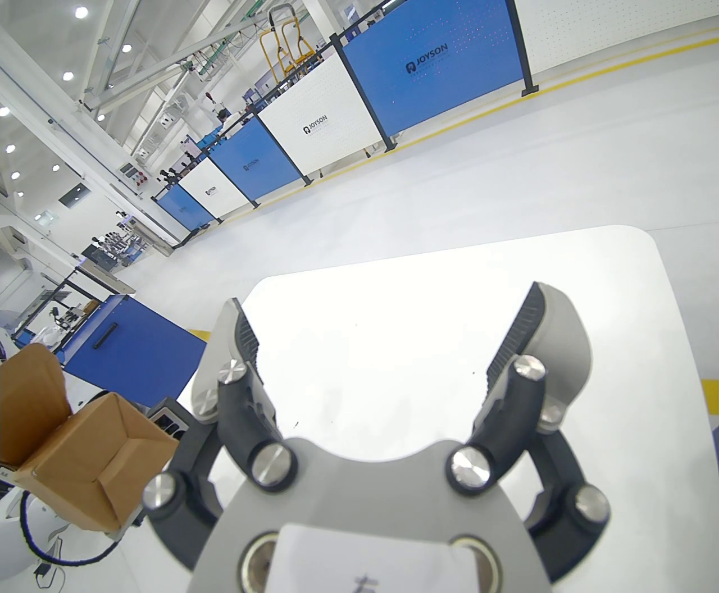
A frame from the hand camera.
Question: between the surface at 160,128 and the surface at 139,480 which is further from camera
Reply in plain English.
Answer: The surface at 160,128 is further.

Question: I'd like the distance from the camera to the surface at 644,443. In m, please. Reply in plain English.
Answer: About 0.25 m.

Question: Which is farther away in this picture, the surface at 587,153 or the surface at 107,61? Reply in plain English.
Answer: The surface at 107,61 is the farther one.

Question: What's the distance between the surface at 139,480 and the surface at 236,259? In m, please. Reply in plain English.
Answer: Around 3.66 m, point to point.

